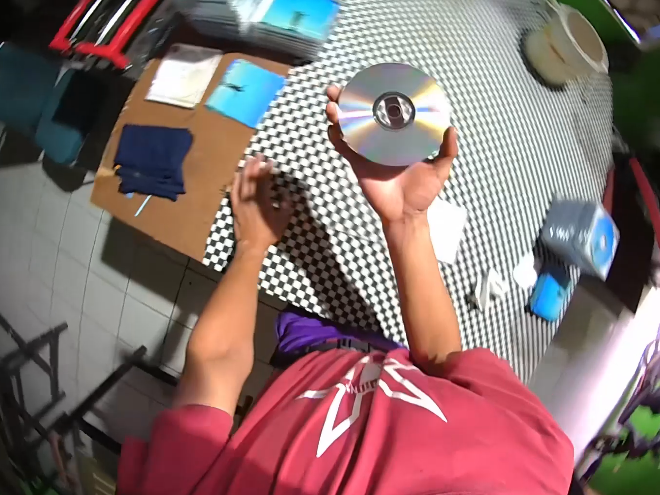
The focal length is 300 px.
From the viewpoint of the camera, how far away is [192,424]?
19.1 centimetres

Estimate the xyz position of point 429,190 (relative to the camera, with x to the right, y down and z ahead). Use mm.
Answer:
(110, -63, 315)

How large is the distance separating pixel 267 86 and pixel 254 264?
1.139 ft

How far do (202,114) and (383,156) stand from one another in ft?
1.339

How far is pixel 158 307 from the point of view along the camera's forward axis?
135.3 cm

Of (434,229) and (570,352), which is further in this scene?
(570,352)

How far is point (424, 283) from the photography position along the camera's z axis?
0.366 metres

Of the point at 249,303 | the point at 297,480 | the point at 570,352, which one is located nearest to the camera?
the point at 297,480

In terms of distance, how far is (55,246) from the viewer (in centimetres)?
123.9

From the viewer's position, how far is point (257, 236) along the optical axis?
507mm

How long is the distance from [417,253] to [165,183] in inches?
18.58

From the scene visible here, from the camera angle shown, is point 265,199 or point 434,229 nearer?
point 265,199

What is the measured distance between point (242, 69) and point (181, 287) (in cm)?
116.6

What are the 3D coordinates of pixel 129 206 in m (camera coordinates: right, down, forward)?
(-0.410, -0.084, 0.507)

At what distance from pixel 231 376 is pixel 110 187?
496 millimetres

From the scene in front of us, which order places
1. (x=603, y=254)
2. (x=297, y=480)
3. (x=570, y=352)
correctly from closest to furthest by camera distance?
(x=297, y=480) → (x=603, y=254) → (x=570, y=352)

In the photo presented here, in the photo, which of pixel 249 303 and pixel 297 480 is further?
pixel 249 303

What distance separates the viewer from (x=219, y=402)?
0.759 ft

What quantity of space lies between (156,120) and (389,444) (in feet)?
2.109

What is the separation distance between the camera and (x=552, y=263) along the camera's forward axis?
61.0cm

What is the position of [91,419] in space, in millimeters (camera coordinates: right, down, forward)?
(-1121, 810, 885)

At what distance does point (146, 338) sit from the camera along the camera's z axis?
139.5 cm

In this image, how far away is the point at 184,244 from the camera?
0.531 m
